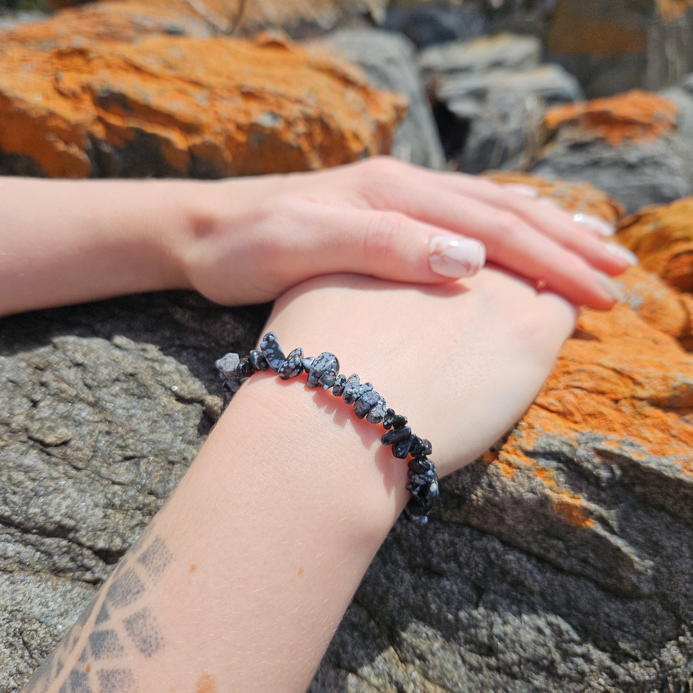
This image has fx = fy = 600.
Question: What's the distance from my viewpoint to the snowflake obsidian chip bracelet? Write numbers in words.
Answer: one hundred sixty-two millimetres

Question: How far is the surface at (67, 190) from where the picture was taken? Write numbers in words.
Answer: one hundred ninety-eight millimetres

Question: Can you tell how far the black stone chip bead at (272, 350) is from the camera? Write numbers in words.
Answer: one hundred sixty-nine millimetres

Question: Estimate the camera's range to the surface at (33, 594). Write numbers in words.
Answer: one hundred seventy-four millimetres

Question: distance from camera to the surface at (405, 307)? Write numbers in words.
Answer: one hundred eighty-eight millimetres

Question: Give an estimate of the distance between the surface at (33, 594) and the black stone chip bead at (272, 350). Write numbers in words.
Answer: one hundred millimetres

